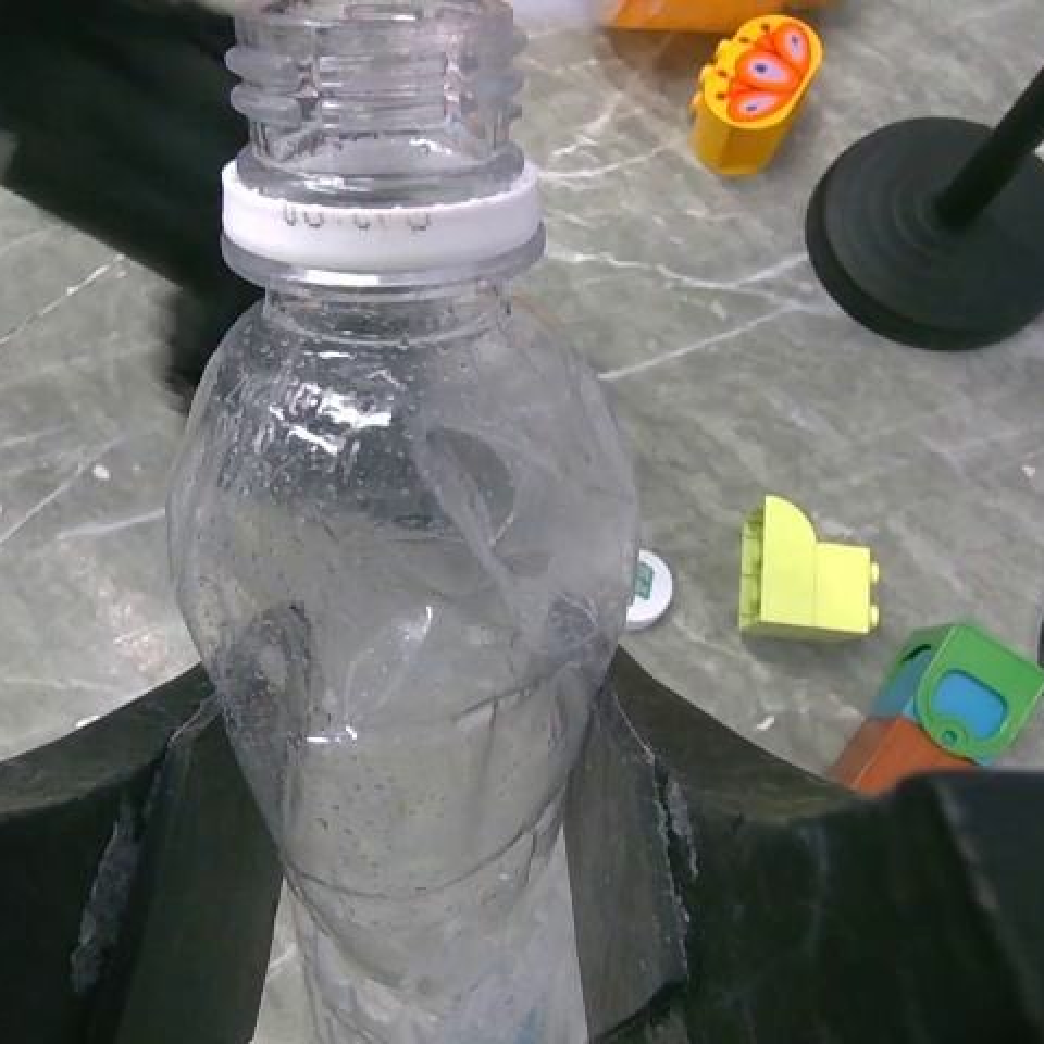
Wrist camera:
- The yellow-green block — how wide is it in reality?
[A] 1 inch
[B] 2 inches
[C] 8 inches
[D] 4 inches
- [B]
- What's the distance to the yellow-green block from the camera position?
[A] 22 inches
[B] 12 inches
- [B]
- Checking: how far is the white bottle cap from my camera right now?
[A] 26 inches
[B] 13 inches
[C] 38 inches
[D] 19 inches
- [B]
